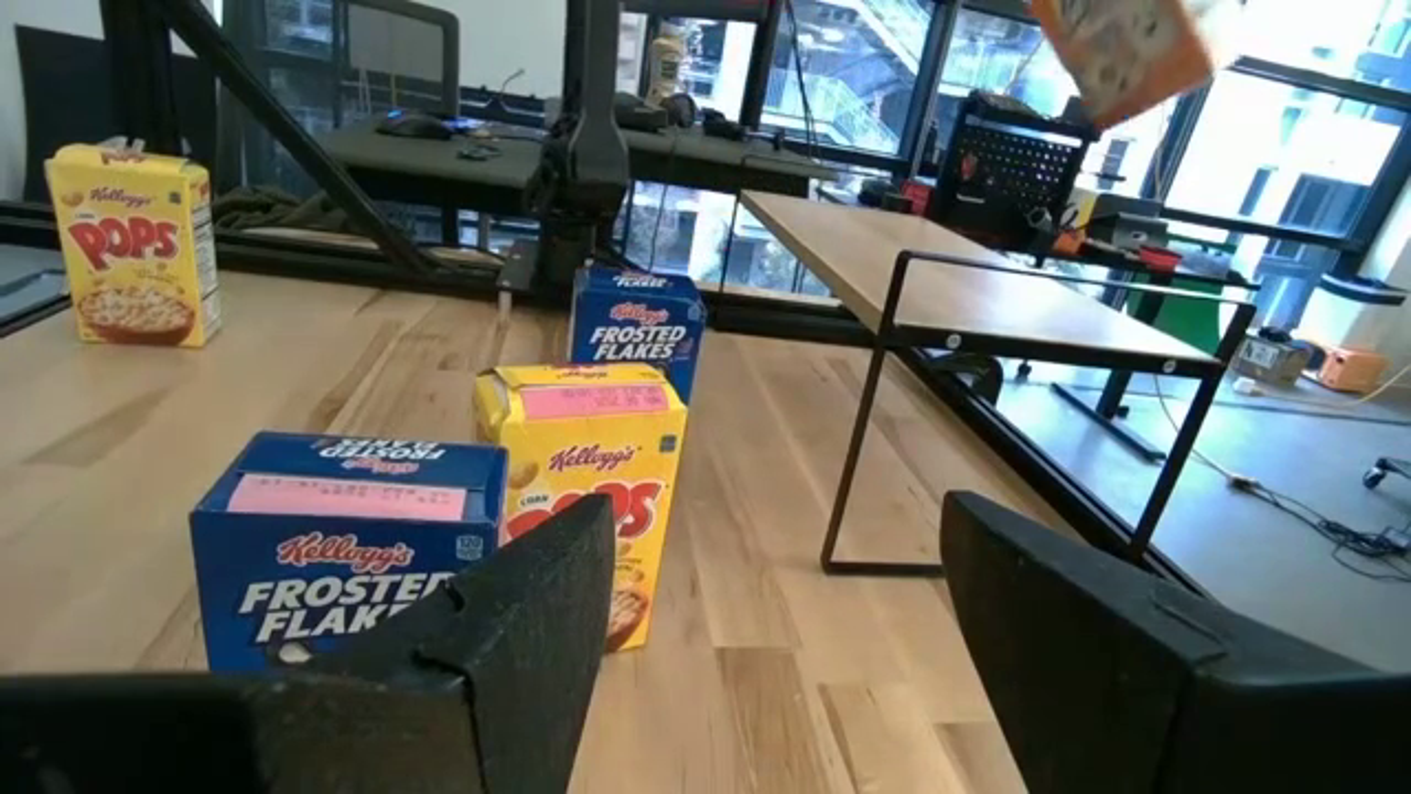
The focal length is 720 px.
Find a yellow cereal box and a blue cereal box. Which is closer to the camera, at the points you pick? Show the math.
Yellow cereal box: pixel (128, 195), depth ≈ 46.0 cm
Blue cereal box: pixel (340, 519), depth ≈ 17.8 cm
Compare the depths: 17.8 < 46.0
Answer: blue cereal box
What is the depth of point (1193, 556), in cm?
229.9
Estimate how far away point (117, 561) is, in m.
0.313
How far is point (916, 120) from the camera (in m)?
3.591
